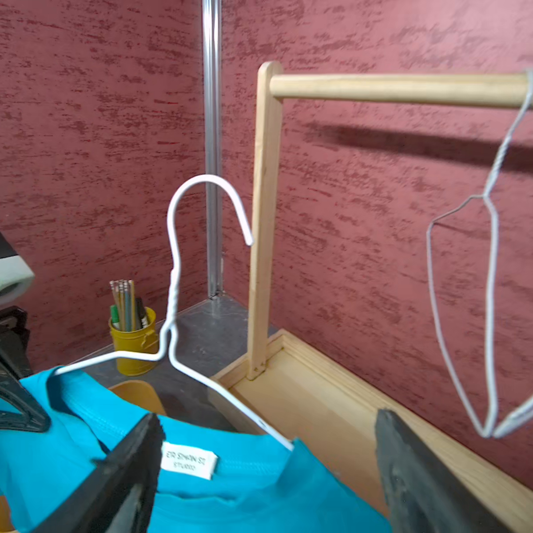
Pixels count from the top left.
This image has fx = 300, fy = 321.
What translation, sideways and vertical only, points the jaws at the bright teal t-shirt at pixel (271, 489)?
a) right by 0.1 inches, then down by 4.3 inches
b) right by 0.1 inches, then up by 4.3 inches
a) right by 0.1 inches, then down by 4.3 inches
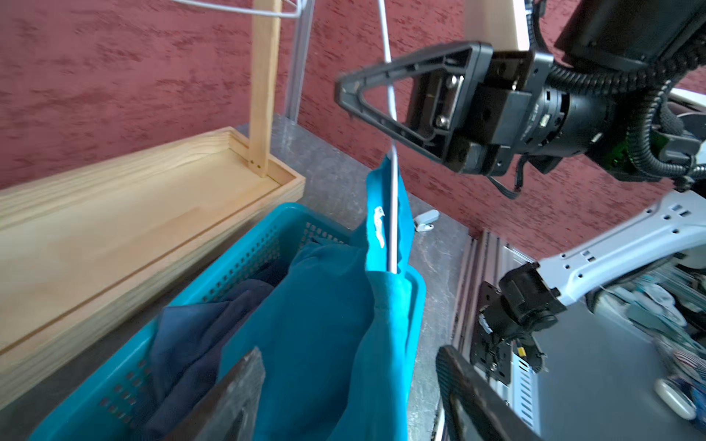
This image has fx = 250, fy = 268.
What translation, sideways and vertical only, points the jaws at the teal perforated plastic basket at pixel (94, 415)?
a) right by 8.2 inches, then down by 5.3 inches
b) right by 8.2 inches, then up by 5.3 inches
c) left by 8.2 inches, then up by 5.3 inches
d) left by 8.2 inches, then down by 5.3 inches
d) left by 8.2 inches, then down by 5.3 inches
